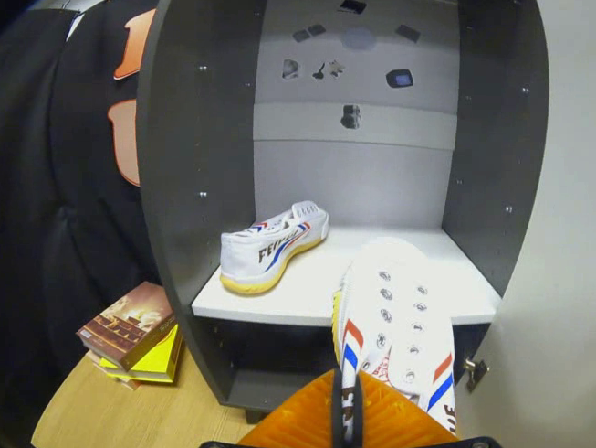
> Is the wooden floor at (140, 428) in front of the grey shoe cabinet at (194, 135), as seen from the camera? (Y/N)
N
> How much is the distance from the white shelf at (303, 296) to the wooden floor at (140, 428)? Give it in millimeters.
488 mm
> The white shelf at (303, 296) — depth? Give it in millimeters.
312 mm
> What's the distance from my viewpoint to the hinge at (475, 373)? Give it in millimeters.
277 mm
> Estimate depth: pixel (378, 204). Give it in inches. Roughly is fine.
21 in
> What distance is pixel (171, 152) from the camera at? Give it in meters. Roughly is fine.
0.26 m
